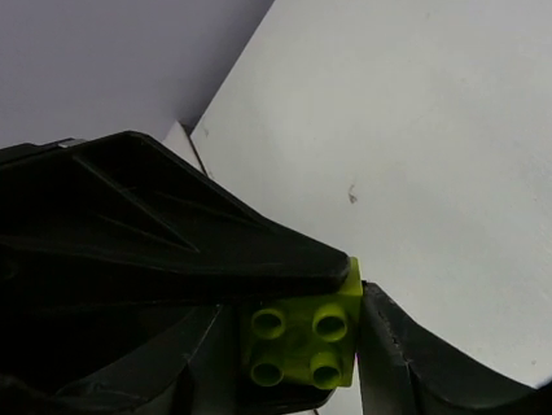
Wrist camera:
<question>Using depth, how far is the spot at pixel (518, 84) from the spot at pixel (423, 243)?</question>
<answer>About 5.1 inches</answer>
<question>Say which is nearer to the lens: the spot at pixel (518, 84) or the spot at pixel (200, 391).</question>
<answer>The spot at pixel (200, 391)</answer>
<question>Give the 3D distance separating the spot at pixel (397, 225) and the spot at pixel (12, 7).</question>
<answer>About 18.5 inches</answer>
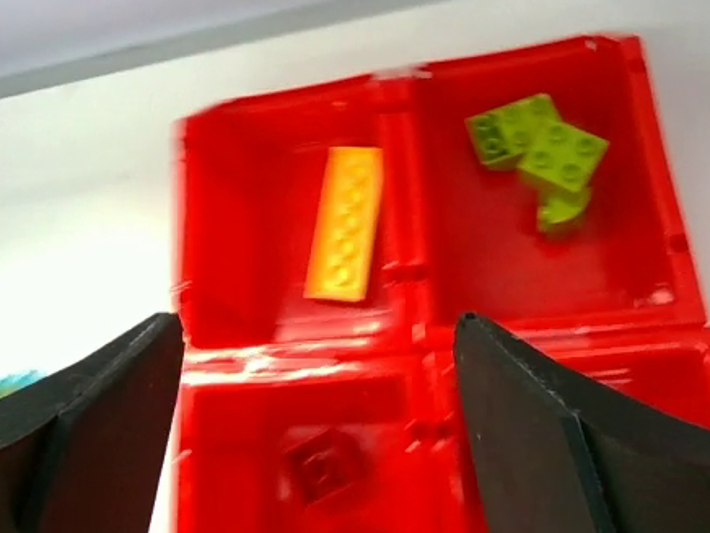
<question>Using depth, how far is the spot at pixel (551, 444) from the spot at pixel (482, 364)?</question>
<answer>About 1.4 inches</answer>
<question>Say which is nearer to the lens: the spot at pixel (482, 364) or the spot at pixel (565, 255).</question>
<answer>The spot at pixel (482, 364)</answer>
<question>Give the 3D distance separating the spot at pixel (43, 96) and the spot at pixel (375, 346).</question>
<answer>About 14.1 inches</answer>
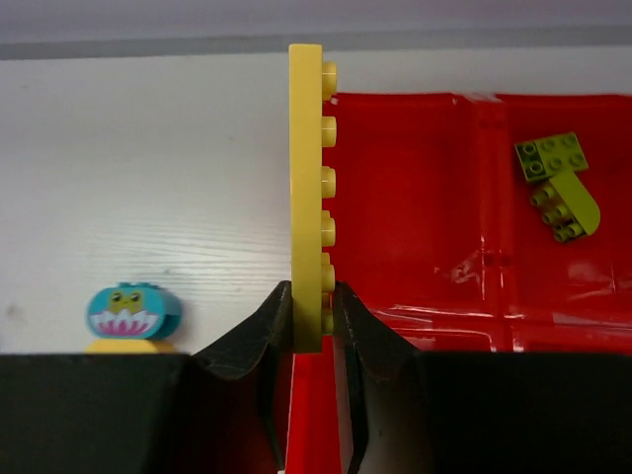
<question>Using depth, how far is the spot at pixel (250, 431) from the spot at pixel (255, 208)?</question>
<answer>About 11.2 inches</answer>
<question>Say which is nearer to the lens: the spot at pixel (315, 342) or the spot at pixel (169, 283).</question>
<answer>The spot at pixel (315, 342)</answer>
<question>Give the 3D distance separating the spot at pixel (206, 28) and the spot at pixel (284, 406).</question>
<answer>About 15.6 inches</answer>
